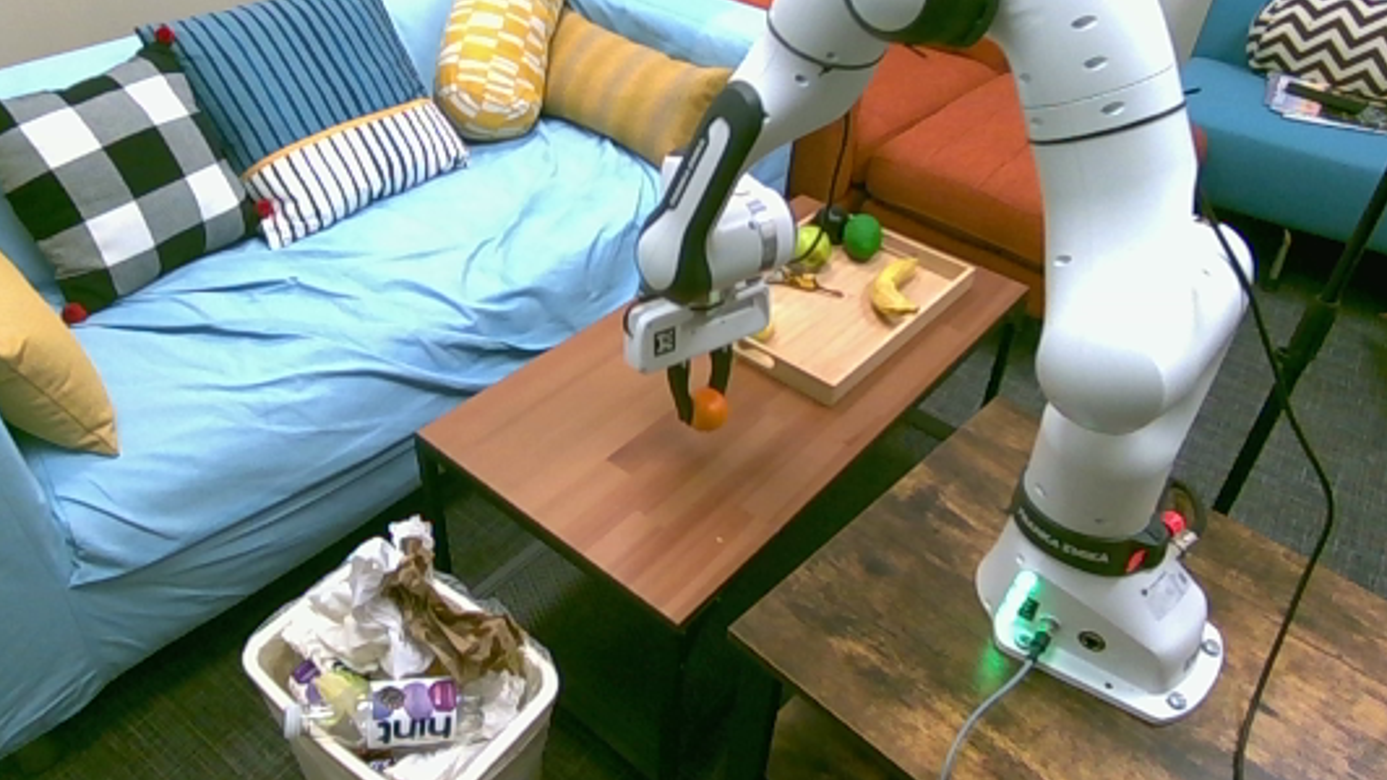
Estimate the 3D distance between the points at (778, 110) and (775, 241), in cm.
18.8
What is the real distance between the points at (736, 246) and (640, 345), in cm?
19.6
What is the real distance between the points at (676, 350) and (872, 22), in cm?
47.4
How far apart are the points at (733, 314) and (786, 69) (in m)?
0.397
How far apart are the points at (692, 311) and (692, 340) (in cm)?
3.9
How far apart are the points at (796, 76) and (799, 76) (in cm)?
0.2
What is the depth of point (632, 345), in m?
1.207
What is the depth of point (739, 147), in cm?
95.7
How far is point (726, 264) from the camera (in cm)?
106.1
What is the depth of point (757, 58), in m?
0.950
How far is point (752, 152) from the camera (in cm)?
96.5
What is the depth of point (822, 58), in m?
0.910
